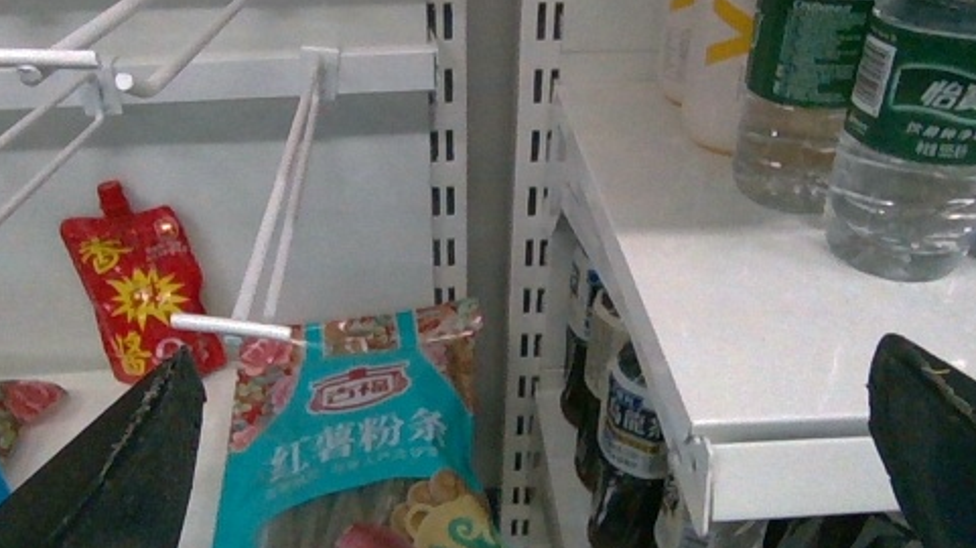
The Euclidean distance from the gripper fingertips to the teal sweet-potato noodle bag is 43.4 centimeters.
